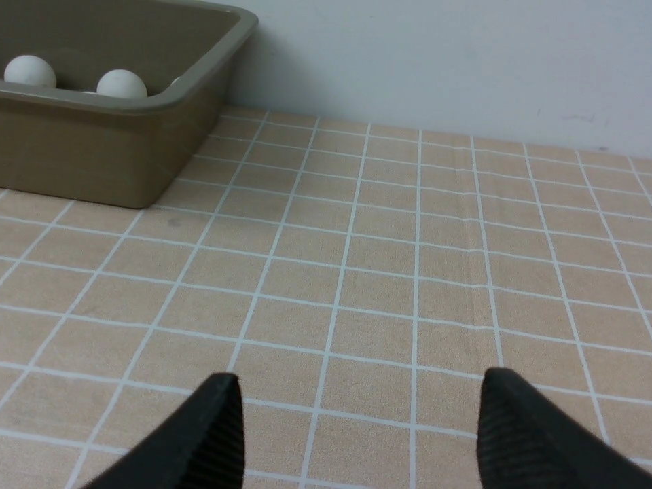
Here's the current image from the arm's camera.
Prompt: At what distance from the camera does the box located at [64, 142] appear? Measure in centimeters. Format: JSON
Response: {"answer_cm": 39.9}

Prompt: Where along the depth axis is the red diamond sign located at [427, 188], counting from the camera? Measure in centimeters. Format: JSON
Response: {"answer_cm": null}

